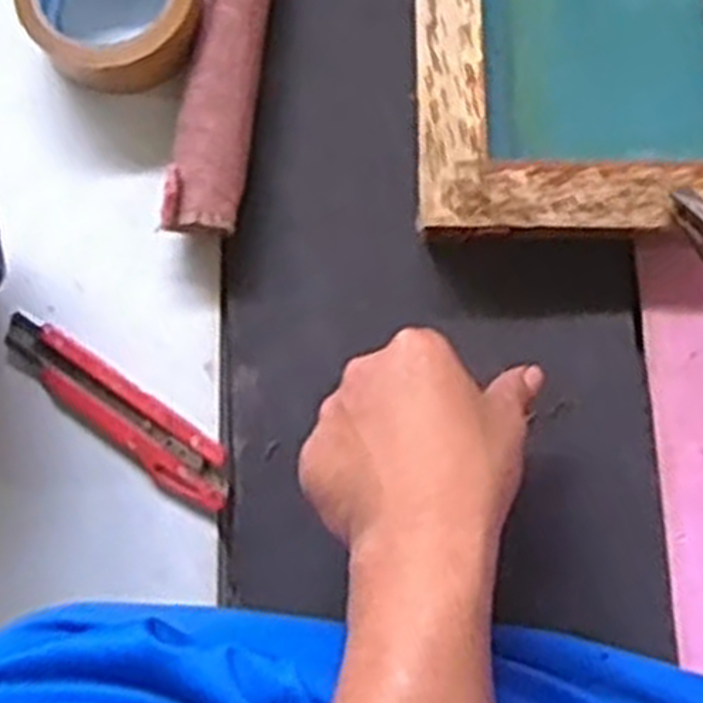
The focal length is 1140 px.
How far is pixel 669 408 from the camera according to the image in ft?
2.00

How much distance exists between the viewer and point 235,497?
0.61 meters

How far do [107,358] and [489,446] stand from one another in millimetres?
237

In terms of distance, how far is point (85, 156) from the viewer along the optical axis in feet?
2.14

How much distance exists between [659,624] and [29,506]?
1.102 feet

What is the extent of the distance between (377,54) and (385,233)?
4.21 inches

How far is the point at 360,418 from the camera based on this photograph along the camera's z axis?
1.660 ft

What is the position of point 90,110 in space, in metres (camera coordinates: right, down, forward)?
(-0.147, -0.136, 0.631)

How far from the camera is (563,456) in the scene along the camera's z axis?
0.60 m

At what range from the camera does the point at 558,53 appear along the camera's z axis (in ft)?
2.05

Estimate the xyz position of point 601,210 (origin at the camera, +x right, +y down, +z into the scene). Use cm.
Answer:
(13.0, -7.4, 58.6)

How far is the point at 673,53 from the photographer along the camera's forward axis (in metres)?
0.61

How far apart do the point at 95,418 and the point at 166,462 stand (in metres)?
0.04

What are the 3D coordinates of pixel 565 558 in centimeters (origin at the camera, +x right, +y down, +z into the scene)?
(11.0, 10.3, 59.9)

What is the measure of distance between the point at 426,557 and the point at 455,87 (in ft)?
0.85

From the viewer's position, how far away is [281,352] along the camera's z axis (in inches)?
24.37

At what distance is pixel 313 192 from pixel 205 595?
22.0 cm

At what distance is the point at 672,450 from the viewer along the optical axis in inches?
23.83
